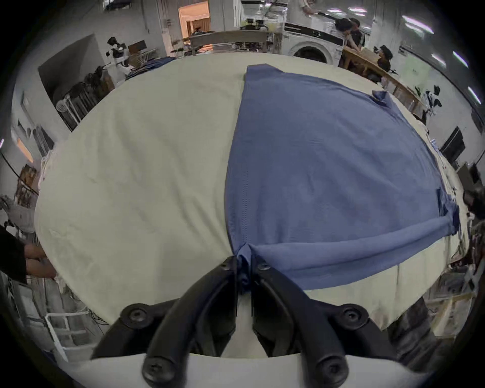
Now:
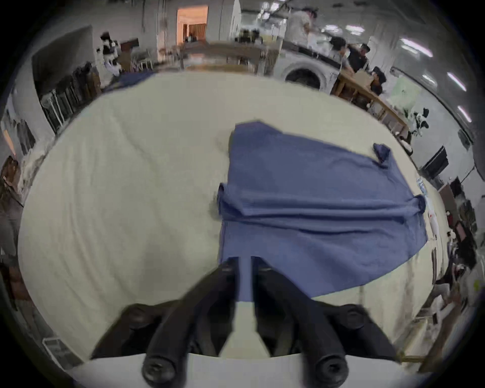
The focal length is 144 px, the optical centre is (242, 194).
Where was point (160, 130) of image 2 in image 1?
[193, 77]
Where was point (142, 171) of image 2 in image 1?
[182, 90]
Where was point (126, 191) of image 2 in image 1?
[170, 99]
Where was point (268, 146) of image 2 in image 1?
[274, 75]
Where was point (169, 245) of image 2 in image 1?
[203, 110]
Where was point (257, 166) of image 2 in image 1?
[267, 82]
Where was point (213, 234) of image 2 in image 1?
[237, 103]
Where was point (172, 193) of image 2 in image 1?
[206, 93]
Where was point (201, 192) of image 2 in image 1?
[227, 91]
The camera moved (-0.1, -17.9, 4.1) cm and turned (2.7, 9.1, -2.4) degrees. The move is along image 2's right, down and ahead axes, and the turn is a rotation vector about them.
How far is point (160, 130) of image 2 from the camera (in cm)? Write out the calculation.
Match in image 1: (193, 77)
Lens distortion: too large to triangulate
Estimated depth ≈ 23.5 cm
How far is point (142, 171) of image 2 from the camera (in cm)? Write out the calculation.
Match in image 1: (182, 90)
Lens distortion: too large to triangulate
Estimated depth ≈ 18.4 cm
